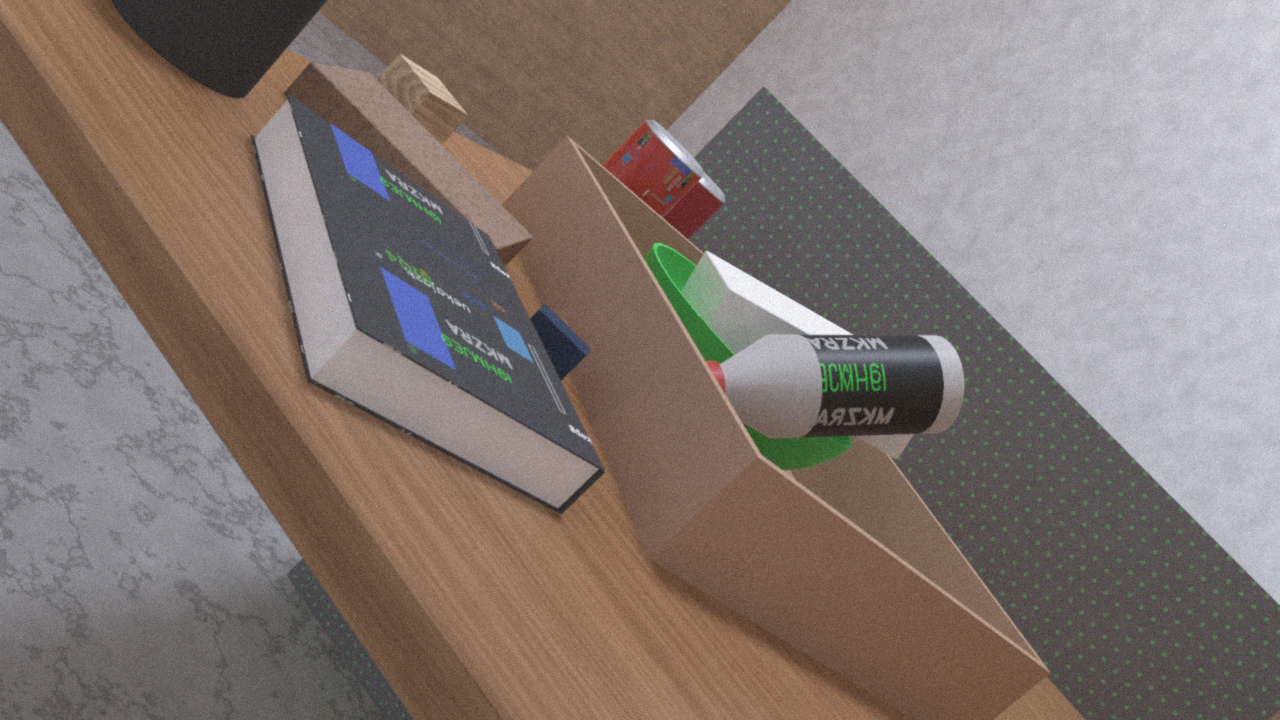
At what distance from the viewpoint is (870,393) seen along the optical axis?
0.689 meters

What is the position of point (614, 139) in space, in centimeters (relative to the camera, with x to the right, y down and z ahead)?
(-10.3, -89.2, 477.4)

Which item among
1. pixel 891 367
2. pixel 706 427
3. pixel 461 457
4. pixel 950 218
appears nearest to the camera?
pixel 461 457

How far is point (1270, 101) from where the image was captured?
3.125 meters

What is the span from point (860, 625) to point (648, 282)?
23.2 centimetres

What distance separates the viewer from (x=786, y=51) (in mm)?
4556

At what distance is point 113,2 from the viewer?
592mm

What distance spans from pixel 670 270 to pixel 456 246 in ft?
0.968

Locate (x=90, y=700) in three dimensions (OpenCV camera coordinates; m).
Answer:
(-0.526, 0.326, 1.129)

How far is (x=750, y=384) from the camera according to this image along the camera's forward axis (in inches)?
26.50

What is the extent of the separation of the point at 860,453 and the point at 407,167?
0.429 meters

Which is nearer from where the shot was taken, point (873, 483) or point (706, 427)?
point (706, 427)

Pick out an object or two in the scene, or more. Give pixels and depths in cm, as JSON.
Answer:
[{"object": "box", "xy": [405, 147], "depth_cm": 70.7}]

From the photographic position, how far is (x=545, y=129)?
15.216 ft

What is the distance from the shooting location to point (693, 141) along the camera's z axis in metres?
4.683

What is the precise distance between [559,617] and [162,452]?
120.0cm

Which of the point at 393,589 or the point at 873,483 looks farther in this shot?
the point at 873,483

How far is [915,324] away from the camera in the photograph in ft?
4.095
